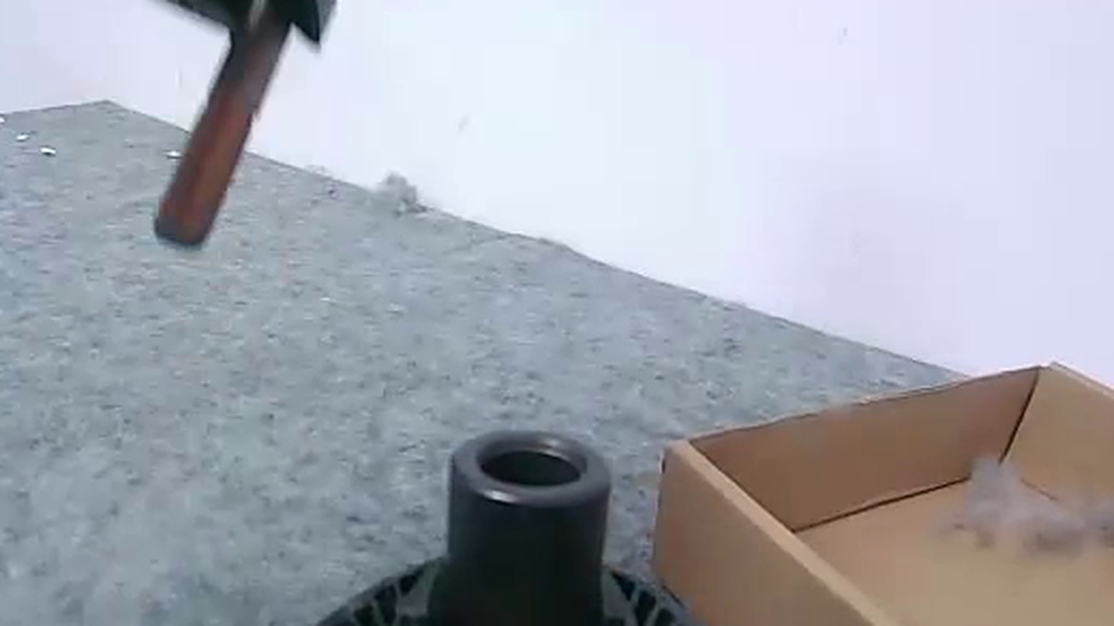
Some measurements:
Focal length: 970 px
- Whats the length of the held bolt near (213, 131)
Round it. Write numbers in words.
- four centimetres
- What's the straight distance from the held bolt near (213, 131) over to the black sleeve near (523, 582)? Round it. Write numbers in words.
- ten centimetres
